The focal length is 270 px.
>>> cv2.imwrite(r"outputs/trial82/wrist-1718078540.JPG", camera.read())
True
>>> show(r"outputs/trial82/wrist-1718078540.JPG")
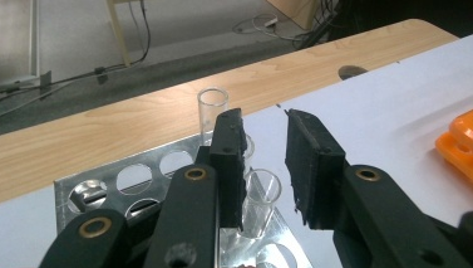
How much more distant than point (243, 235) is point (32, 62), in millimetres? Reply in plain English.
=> Point (32, 62) is 1342 millimetres farther back.
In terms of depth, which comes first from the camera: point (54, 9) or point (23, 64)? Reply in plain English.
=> point (23, 64)
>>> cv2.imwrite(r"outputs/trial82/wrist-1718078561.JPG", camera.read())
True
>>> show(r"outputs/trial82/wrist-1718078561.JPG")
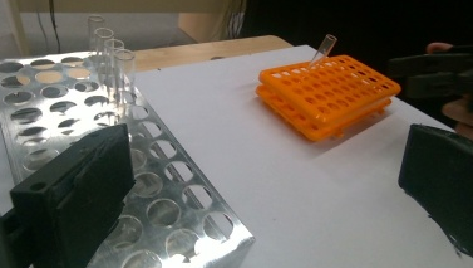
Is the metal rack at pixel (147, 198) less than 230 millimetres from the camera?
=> Yes.
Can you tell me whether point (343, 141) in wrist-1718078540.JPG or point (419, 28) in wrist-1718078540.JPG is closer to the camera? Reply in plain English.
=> That's point (343, 141) in wrist-1718078540.JPG.
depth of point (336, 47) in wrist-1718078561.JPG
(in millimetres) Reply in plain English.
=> The depth is 1257 millimetres.
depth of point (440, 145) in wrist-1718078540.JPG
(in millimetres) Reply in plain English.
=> Looks like 247 millimetres.
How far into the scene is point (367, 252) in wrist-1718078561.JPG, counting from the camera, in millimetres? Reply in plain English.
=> Approximately 259 millimetres.
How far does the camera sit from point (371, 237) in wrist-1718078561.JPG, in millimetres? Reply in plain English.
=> I'd estimate 273 millimetres.
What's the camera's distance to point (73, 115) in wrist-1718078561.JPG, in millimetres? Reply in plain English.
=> It's roughly 202 millimetres from the lens.
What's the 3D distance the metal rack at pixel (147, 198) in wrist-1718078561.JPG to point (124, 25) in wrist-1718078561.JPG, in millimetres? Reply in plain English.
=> It comes to 2271 millimetres.
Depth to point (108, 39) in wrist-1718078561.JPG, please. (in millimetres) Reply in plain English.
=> Point (108, 39) in wrist-1718078561.JPG sits about 227 millimetres away.
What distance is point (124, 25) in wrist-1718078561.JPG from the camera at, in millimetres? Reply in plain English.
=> Around 2094 millimetres.
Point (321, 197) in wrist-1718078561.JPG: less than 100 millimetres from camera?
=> No.
